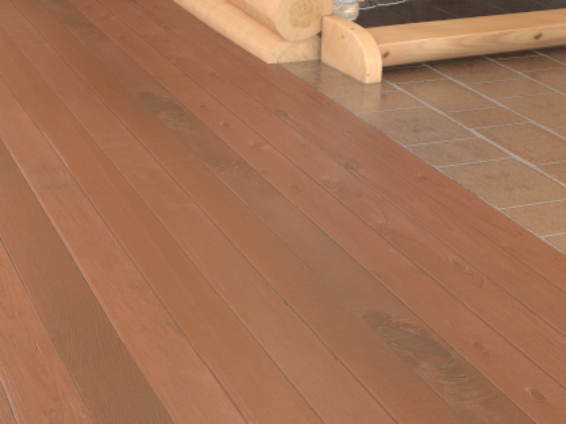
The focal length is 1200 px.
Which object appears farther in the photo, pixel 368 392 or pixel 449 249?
pixel 449 249

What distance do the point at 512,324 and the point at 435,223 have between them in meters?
0.86

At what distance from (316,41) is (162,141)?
5.53 feet

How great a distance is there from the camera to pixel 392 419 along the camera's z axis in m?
3.42

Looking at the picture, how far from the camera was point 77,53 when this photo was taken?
694cm

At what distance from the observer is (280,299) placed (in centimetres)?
410

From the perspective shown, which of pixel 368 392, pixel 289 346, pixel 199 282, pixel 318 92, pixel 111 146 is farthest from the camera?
pixel 318 92

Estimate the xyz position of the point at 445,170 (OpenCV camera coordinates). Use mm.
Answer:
(721, -183, 5303)

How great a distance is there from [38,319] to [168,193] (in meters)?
1.16

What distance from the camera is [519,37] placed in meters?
7.02

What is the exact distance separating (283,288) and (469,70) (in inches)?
121

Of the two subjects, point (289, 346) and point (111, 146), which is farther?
point (111, 146)

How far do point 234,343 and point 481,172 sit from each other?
6.26ft

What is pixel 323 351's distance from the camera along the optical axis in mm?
3772

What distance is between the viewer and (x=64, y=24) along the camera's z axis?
7562mm

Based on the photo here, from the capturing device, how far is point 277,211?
482 cm

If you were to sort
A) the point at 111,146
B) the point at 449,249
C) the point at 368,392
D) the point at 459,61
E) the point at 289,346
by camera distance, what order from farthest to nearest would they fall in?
the point at 459,61
the point at 111,146
the point at 449,249
the point at 289,346
the point at 368,392

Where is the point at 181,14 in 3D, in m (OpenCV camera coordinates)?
(-0.67, -1.31, 7.93)

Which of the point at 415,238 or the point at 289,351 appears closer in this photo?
the point at 289,351

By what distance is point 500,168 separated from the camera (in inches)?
211

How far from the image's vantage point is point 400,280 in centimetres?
426

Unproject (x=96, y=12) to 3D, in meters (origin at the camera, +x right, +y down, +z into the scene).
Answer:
(-1.23, -1.31, 7.89)

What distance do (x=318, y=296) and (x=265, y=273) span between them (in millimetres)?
252
